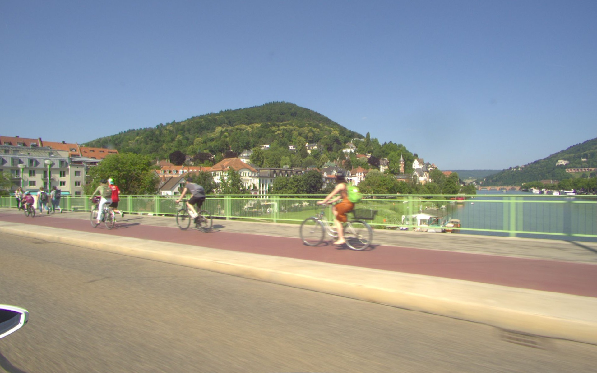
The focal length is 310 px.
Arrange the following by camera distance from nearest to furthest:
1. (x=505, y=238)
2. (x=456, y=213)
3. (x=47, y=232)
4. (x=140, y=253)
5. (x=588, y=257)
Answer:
(x=588, y=257) → (x=140, y=253) → (x=505, y=238) → (x=456, y=213) → (x=47, y=232)

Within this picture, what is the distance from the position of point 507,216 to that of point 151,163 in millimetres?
71470

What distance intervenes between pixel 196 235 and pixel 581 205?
31.9 feet

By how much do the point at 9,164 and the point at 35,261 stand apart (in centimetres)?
9543

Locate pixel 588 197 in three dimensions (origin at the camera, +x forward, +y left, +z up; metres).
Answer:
(6.96, -6.60, -0.12)

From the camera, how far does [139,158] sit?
6629 centimetres

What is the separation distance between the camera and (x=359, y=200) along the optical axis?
639 cm

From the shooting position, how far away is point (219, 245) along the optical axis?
7434 millimetres

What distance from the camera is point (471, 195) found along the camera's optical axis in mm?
8145

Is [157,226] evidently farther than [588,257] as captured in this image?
Yes

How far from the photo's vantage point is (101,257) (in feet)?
23.8

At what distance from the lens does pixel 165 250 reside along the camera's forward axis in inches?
273

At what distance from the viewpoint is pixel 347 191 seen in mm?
6566

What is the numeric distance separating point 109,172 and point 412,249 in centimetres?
6414

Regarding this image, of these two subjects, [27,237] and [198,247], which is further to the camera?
[27,237]

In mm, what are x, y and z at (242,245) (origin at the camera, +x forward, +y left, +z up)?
(7400, 1356, -1239)

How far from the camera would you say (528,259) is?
565 centimetres

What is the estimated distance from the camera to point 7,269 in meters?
6.12

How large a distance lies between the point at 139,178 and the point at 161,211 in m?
58.2

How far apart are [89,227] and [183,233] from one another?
4671 millimetres

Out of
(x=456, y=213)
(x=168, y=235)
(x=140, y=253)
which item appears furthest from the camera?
(x=168, y=235)

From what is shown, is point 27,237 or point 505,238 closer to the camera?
point 505,238

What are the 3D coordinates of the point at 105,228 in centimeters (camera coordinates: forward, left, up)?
(1099, 697, -125)
